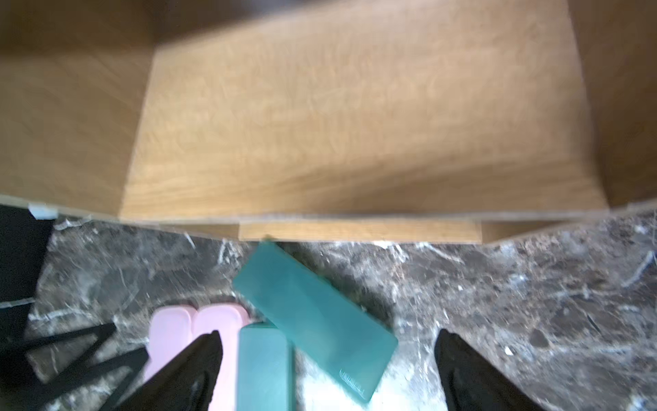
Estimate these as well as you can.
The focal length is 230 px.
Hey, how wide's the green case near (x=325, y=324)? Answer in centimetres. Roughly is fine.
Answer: About 7 centimetres, judging by the image.
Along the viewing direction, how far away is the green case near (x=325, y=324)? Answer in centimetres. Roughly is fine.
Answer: The camera is 25 centimetres from the green case near (x=325, y=324).
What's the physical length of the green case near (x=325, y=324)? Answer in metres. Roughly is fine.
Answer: Approximately 0.19 metres.
